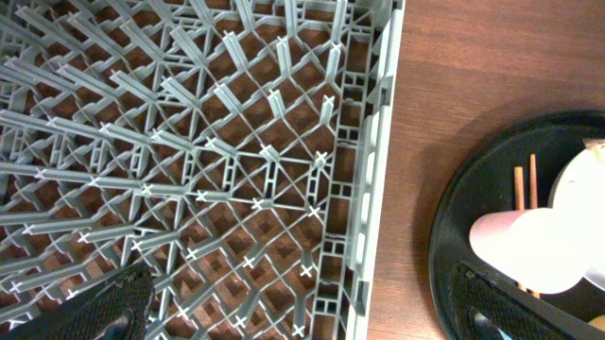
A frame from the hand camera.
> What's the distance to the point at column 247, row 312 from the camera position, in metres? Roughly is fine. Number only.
0.29
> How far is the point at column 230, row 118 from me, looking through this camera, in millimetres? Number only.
375
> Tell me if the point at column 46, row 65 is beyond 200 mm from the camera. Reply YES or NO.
YES.
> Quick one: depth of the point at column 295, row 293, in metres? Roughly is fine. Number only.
0.35
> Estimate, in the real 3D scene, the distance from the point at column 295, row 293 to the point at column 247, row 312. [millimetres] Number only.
74
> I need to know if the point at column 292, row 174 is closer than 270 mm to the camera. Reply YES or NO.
NO.
